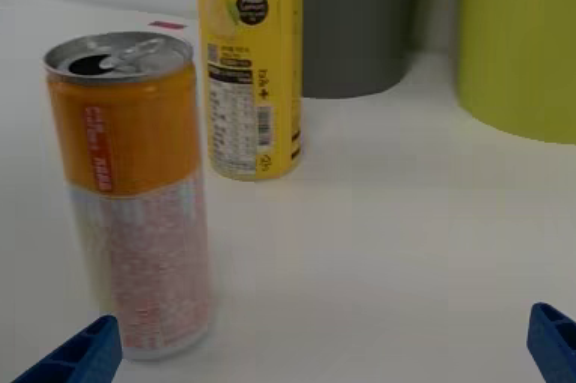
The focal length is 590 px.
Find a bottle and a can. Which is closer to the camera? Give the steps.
Bottle: pixel (250, 21), depth ≈ 33.9 cm
Can: pixel (130, 185), depth ≈ 21.1 cm
Depths: 21.1 < 33.9
Closer to the camera: can
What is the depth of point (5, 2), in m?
0.78
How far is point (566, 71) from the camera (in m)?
0.43
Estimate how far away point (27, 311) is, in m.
0.28
